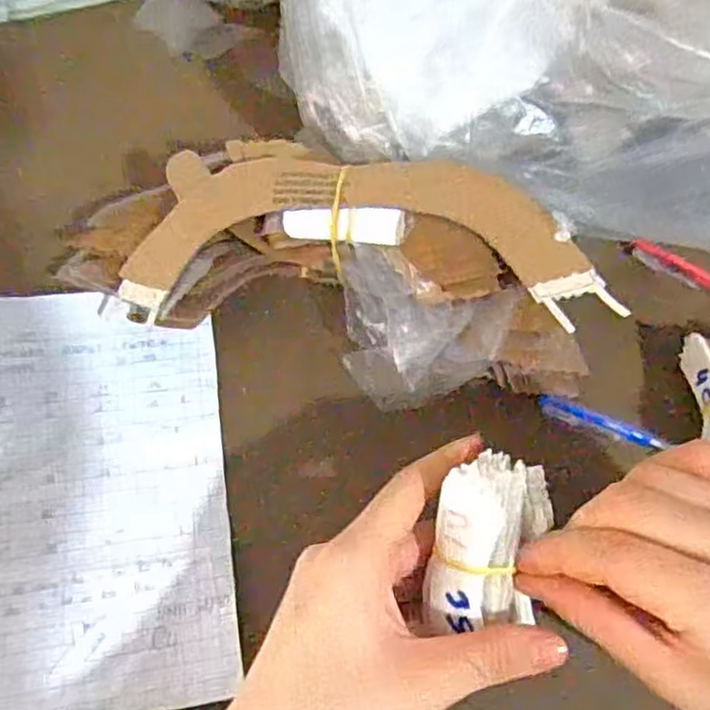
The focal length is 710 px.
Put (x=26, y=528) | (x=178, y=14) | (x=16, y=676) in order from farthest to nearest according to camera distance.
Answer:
1. (x=178, y=14)
2. (x=26, y=528)
3. (x=16, y=676)

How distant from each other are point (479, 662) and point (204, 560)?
0.13 m

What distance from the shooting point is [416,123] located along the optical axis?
31.4 cm

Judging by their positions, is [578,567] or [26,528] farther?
[26,528]

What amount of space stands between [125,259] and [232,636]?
7.14 inches

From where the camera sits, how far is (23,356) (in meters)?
0.35

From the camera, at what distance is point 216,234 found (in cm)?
32.9

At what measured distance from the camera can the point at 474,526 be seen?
0.843 ft

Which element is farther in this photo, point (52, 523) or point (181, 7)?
point (181, 7)

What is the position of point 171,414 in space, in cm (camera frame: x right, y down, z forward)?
(-9.0, 2.9, 34.6)

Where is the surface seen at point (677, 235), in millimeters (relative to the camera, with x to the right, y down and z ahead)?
(147, -55, 323)

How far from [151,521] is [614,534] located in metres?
0.20

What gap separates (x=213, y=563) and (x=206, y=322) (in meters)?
0.12

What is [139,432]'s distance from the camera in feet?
1.12

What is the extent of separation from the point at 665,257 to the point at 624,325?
0.148ft

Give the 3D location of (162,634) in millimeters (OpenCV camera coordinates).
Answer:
(-82, 119, 300)

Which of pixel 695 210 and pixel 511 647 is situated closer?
pixel 511 647

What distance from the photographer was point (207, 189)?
13.16 inches

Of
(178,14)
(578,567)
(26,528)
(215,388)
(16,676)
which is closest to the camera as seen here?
(578,567)

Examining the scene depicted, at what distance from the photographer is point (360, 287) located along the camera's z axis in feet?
1.13

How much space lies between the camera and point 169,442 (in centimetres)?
34.0

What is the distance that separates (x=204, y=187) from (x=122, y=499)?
15.1cm

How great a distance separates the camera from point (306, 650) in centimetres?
24.3
